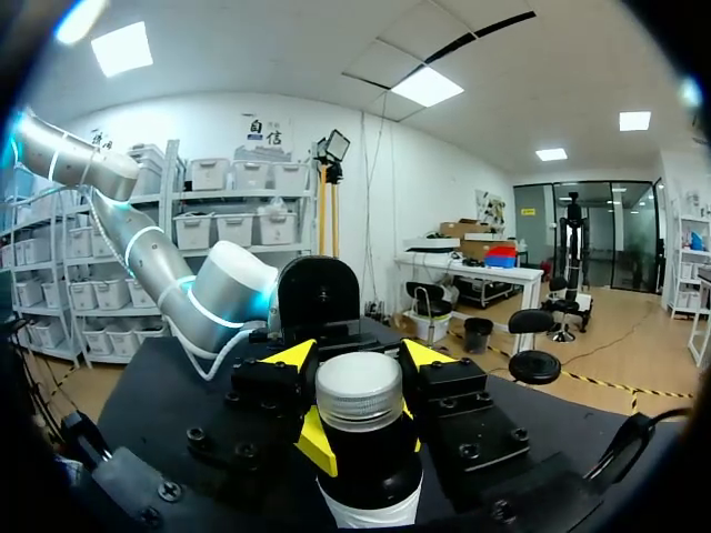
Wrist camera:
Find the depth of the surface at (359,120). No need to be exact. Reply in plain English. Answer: It's 244 centimeters away.
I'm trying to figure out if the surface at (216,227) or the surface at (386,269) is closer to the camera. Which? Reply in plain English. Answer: The closer one is the surface at (216,227).
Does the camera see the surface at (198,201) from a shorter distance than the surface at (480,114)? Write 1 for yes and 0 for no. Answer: 1
